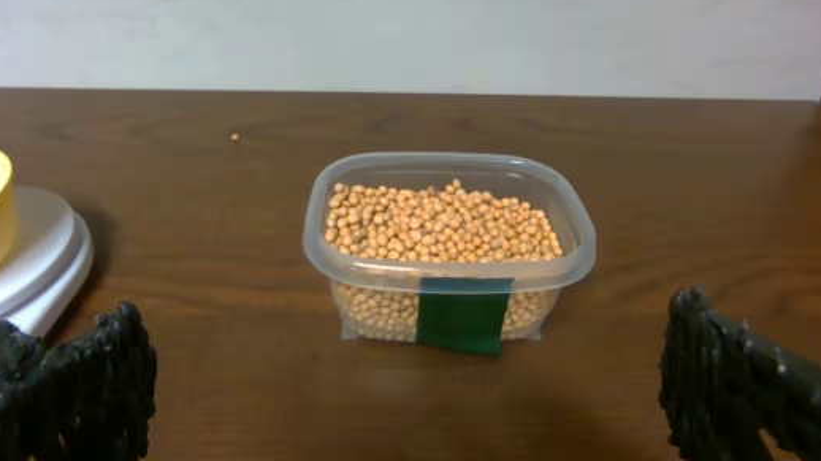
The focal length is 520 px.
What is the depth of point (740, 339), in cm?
7.3
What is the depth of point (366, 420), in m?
0.259
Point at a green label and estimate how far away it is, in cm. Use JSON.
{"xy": [458, 317], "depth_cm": 27.2}
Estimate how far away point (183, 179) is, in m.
0.445
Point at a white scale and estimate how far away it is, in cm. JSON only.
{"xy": [29, 287], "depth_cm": 28.1}
